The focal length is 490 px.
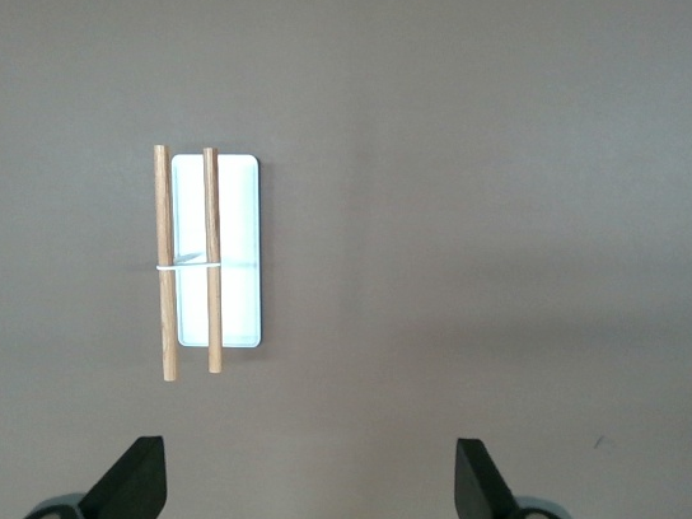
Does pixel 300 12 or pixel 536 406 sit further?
pixel 536 406

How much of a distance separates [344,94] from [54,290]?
0.446 meters

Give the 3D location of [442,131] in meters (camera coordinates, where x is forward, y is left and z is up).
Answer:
(0.605, -0.116, 0.154)

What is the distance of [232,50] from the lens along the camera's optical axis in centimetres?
60.0

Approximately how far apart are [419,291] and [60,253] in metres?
0.461

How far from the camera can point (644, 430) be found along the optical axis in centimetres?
63.3

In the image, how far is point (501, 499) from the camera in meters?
0.113

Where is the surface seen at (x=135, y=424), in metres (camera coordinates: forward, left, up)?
(0.644, 0.282, -0.220)

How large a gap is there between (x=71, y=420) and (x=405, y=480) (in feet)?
1.490

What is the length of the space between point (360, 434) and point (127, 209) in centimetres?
41.6

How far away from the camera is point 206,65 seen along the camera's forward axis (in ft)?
1.975

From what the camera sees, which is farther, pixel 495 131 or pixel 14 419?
pixel 14 419

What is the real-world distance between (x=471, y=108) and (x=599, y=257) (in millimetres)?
244

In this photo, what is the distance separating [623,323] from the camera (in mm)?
622

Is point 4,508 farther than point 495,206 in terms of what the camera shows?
Yes

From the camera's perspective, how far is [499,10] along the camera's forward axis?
0.591 m

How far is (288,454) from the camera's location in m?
0.644

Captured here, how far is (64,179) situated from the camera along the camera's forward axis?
0.617m

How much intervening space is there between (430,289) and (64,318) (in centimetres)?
47.6

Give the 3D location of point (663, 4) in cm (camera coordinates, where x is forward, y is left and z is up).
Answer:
(58.8, -37.0, 29.7)

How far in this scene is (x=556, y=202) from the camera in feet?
2.001
